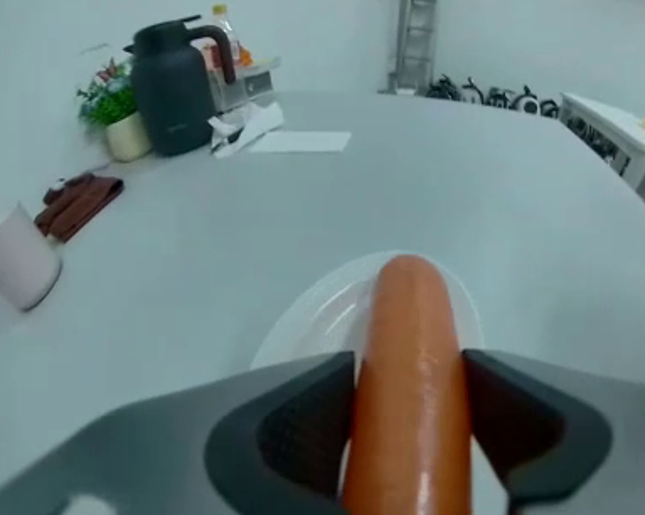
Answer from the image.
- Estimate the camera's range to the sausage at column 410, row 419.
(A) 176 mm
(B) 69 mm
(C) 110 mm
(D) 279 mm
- B
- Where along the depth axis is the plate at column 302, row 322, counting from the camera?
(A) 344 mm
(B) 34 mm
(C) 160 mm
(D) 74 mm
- C
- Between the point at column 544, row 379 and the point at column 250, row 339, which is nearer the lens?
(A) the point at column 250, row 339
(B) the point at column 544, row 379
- B
